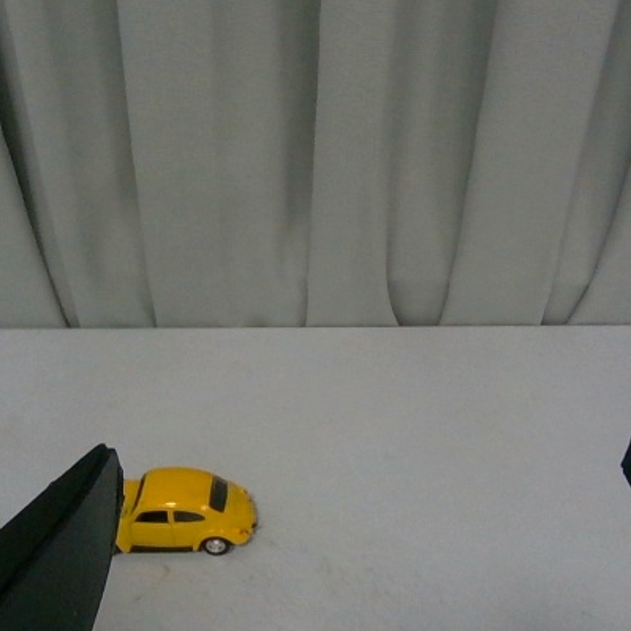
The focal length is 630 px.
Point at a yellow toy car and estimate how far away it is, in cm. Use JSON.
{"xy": [190, 511], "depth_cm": 37.7}
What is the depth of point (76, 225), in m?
0.560
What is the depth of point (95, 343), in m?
0.615
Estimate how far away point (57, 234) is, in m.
0.566
